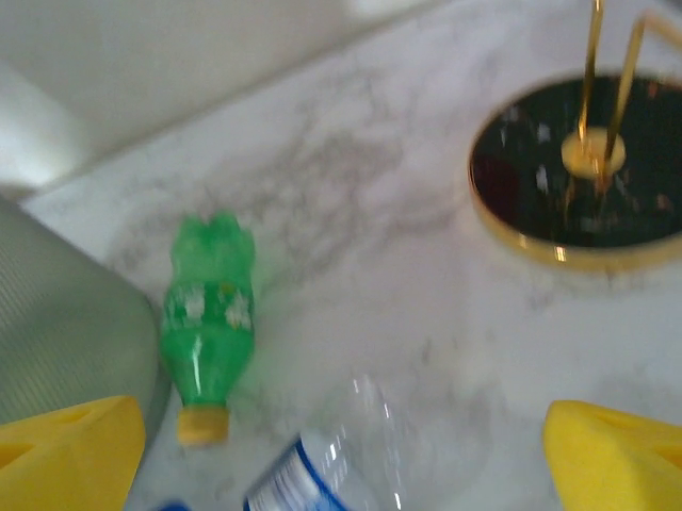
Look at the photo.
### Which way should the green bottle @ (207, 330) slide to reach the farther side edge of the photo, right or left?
Right

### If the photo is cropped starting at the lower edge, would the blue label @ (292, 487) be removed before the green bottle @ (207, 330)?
Yes

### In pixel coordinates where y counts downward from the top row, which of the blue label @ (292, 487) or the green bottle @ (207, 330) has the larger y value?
The blue label

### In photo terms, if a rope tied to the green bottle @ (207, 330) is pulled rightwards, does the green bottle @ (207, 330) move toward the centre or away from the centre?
Toward the centre

